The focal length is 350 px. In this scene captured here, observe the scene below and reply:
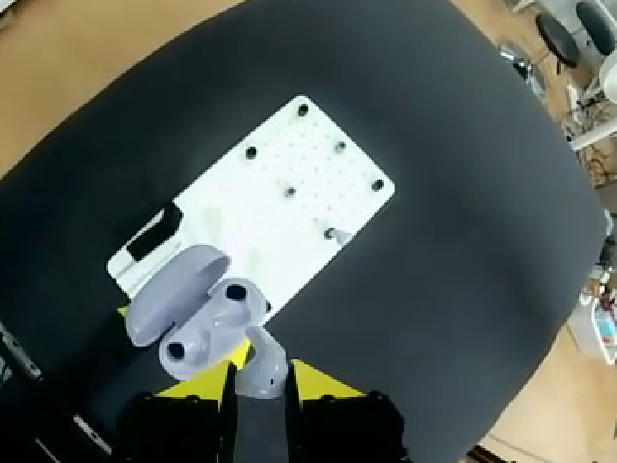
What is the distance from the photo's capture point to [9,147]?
983 millimetres

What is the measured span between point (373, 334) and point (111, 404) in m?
0.302

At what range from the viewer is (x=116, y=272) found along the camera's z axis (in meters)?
0.323

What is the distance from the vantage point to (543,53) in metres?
1.589

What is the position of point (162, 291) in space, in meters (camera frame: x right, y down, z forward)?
(-0.051, 0.021, 0.114)

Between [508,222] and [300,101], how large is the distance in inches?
12.71

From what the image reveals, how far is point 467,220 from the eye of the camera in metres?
0.419

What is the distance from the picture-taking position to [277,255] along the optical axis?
0.360 m

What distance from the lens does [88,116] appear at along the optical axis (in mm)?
348

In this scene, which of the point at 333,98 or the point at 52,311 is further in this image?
the point at 333,98

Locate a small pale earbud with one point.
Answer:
(260, 379)

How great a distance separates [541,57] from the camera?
5.125ft

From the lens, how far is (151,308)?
11.1 centimetres

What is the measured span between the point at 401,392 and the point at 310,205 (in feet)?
0.791

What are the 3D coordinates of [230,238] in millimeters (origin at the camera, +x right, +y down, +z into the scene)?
(-79, 8, 353)

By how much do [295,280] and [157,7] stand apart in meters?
1.445

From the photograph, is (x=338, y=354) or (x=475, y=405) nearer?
(x=338, y=354)
